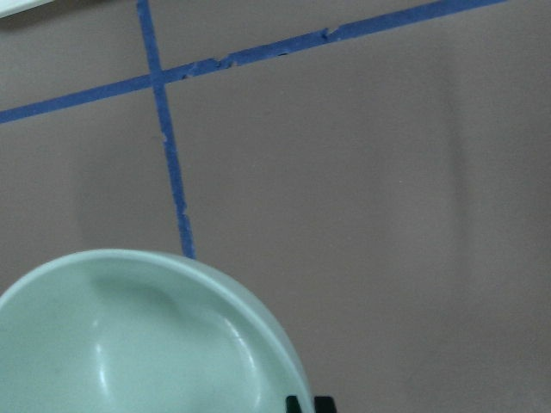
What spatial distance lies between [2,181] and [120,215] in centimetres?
11.9

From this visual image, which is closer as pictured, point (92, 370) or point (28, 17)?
point (92, 370)

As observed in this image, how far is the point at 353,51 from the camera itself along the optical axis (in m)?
0.270

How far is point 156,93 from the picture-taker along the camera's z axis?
30.5 cm

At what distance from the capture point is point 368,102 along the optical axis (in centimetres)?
27.1

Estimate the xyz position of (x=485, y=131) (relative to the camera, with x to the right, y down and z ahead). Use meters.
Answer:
(0.135, -0.048, 0.257)

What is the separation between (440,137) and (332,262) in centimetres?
11.3

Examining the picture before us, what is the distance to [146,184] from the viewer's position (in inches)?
12.37

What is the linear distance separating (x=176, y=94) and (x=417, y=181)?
7.38 inches

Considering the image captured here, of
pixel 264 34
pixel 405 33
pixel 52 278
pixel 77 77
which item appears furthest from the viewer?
pixel 77 77

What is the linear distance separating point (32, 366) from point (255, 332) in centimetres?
10.4

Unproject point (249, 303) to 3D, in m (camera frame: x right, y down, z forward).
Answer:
(-0.014, 0.049, 0.199)

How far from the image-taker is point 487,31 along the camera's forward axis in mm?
251

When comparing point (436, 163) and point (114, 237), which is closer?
point (436, 163)

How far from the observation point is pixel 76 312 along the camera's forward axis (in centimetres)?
19.0

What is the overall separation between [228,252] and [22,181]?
192 millimetres

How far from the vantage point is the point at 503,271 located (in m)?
0.263

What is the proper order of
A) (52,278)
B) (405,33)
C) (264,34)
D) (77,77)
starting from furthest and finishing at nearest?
(77,77), (264,34), (405,33), (52,278)

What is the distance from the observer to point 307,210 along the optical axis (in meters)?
0.288

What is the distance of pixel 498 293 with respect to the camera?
26.5 cm

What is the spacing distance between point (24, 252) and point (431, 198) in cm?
33.7

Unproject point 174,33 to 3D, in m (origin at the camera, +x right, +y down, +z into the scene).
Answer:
(-0.076, -0.129, 0.297)

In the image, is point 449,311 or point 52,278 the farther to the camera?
point 449,311
